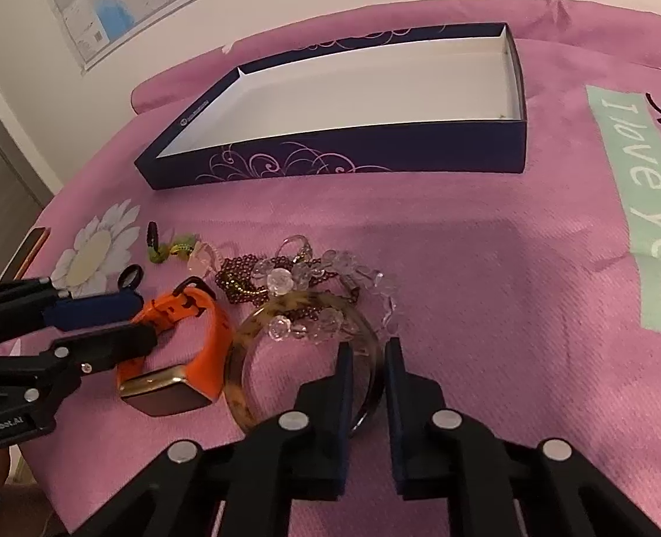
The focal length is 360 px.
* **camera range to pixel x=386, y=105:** 24.5 cm
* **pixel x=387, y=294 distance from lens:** 14.5 cm
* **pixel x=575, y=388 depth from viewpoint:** 9.4 cm
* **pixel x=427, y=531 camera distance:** 8.5 cm
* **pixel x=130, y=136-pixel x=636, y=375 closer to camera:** pixel x=636, y=375
